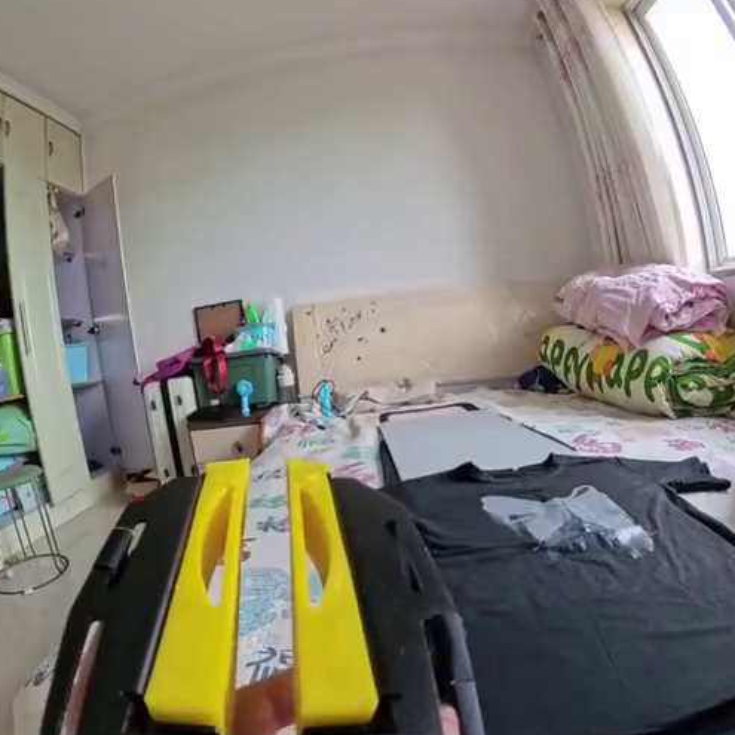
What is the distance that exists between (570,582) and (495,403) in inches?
77.83

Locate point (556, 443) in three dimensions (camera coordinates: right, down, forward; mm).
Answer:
(616, 216, 1291)

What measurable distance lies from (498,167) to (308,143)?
4.839 ft

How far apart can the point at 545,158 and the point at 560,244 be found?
698 millimetres

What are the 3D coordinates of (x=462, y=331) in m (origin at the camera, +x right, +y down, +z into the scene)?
(0.708, -0.275, 3.145)

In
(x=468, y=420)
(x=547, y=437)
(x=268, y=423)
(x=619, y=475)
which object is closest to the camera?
(x=619, y=475)

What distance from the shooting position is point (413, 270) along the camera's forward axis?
10.514ft

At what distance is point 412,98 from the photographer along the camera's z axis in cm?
310.8

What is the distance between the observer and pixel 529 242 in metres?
3.132

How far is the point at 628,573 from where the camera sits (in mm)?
482

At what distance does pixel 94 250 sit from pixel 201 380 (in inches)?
69.20

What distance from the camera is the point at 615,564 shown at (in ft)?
1.673

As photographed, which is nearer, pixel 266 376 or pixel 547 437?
pixel 547 437

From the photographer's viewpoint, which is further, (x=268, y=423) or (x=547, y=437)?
(x=268, y=423)

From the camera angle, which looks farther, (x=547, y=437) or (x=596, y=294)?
(x=596, y=294)

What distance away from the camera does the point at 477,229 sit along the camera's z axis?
3160 mm

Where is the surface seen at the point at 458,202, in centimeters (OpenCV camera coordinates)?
(72.3, -126.5, 315.6)

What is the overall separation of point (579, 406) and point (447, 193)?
1.870 m

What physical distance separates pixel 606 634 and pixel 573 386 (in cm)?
222.5

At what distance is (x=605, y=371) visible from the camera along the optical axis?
200.6cm

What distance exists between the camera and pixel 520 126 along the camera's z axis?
10.071 ft

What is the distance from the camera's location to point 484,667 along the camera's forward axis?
13.91 inches

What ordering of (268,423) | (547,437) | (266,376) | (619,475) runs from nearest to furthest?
(619,475)
(547,437)
(268,423)
(266,376)
